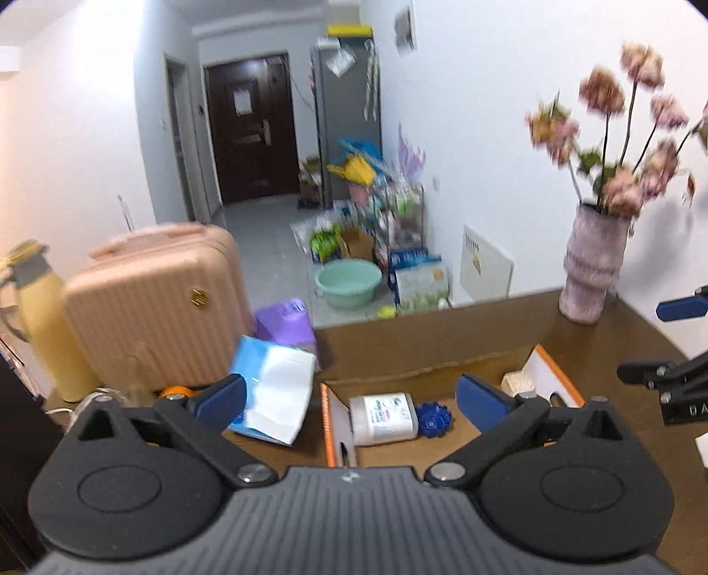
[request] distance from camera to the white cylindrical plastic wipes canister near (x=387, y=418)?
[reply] Approx. 402 mm
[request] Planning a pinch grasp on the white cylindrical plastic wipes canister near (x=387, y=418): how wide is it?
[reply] Approx. 84 mm
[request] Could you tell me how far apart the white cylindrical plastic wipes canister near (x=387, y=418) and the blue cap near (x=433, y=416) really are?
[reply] Approx. 70 mm
